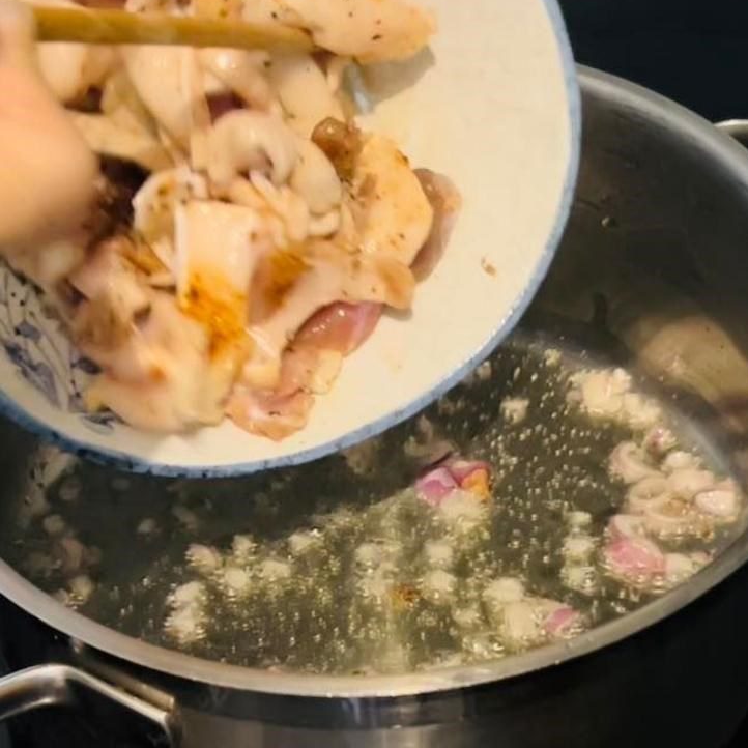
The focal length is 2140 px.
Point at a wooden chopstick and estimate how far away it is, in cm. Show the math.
Position in the image: (163, 29)
Endpoints: (36, 21), (312, 41)
Apparent size = √((312 - 36)² + (41 - 21)²) = 277 px
True size ≈ 8.2 cm
Depth = focal length · true size / apparent size = 2140 · 8.2 / 277 = 63.4 cm
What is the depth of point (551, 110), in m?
0.722
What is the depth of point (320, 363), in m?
0.756
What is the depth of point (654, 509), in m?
0.823
